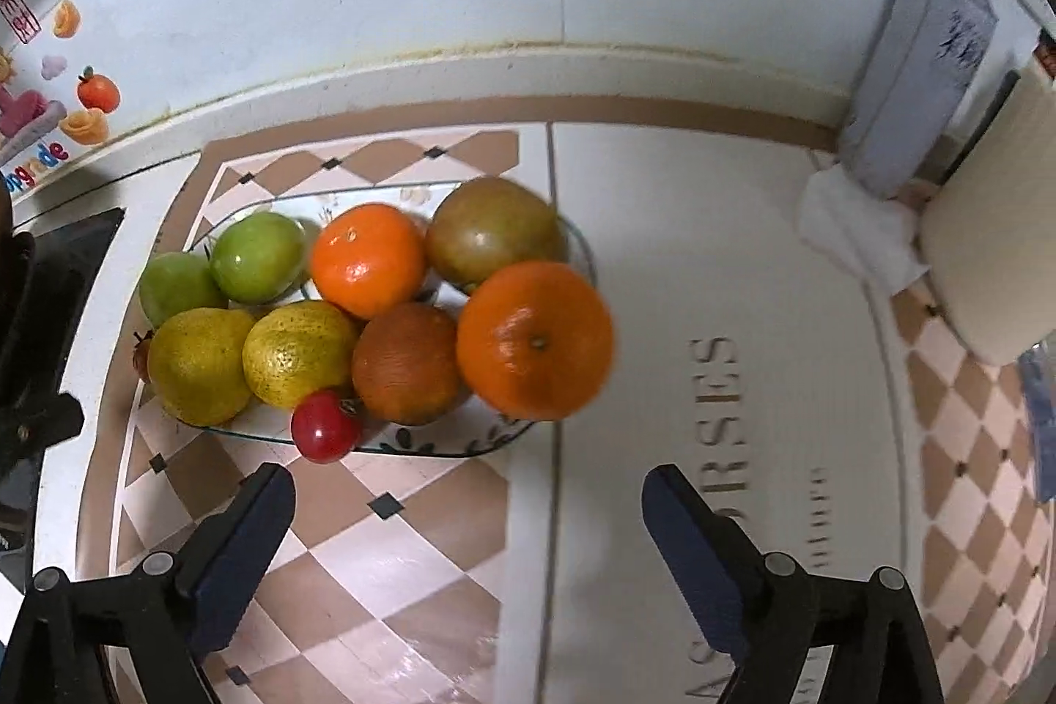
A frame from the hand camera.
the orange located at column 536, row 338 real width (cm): 5.9
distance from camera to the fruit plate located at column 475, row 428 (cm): 20.6
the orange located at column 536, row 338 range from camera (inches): 6.1
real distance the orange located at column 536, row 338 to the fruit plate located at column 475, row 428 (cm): 6.8
